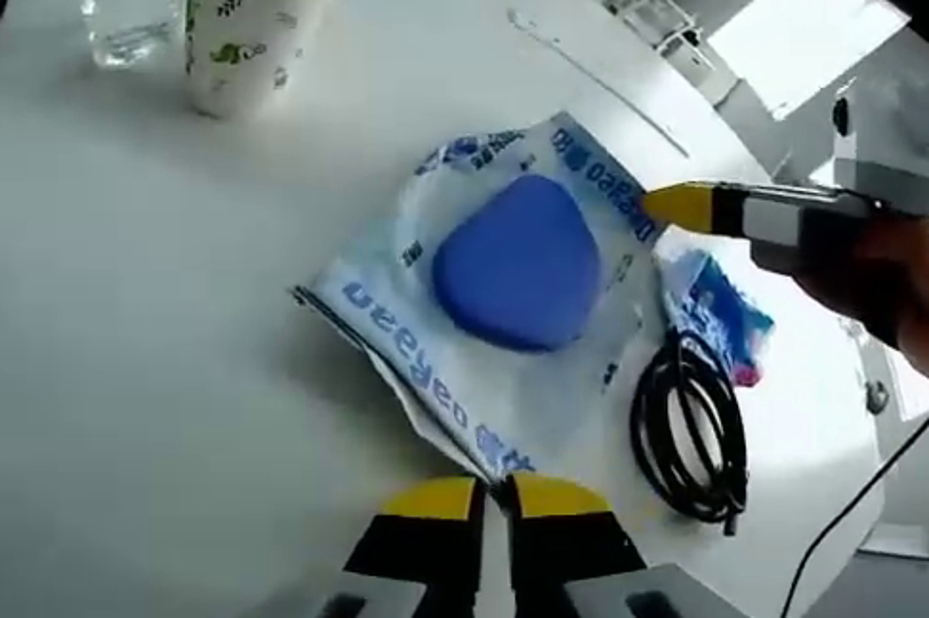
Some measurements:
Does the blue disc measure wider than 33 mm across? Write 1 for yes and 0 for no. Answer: 1
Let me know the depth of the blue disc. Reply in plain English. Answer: Estimated at 165 mm.
